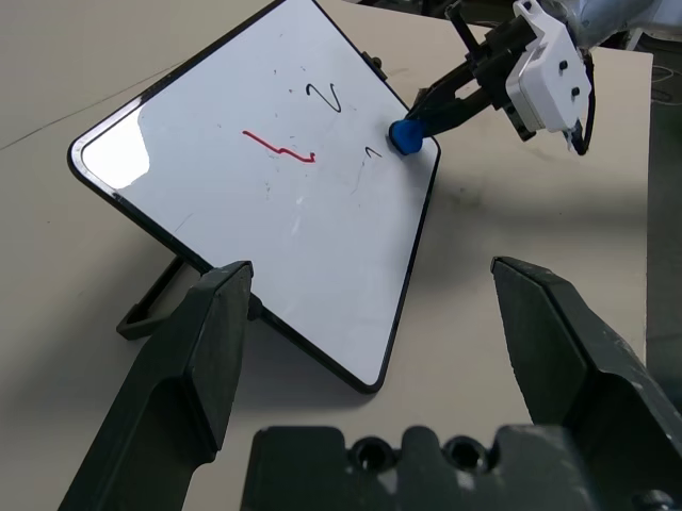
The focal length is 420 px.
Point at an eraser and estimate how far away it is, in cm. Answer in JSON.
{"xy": [406, 132], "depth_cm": 37.7}
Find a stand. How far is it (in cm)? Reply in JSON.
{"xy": [136, 327], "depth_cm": 26.7}
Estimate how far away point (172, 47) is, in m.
0.580
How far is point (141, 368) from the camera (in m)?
0.080
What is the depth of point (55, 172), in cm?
39.1
